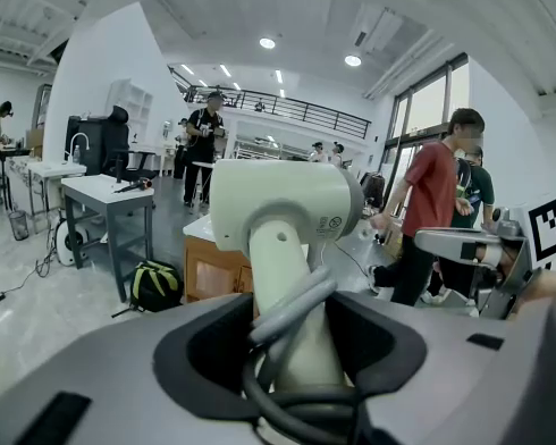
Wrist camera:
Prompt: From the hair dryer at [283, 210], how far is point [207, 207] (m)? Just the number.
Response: 2.621

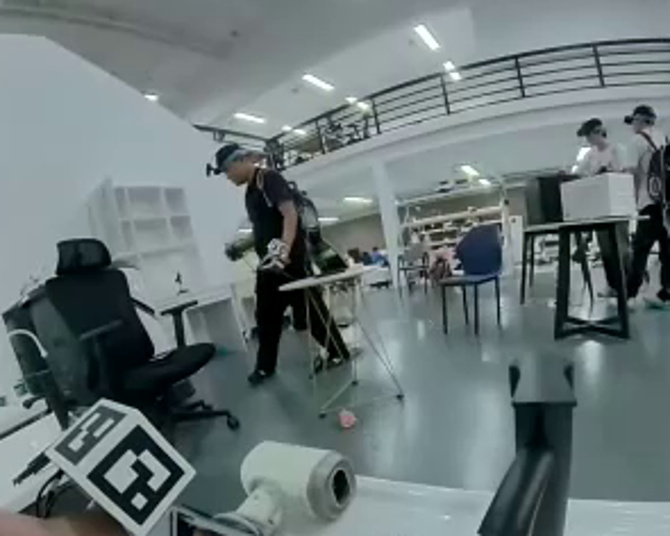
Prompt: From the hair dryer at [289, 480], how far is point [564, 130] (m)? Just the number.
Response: 6.064

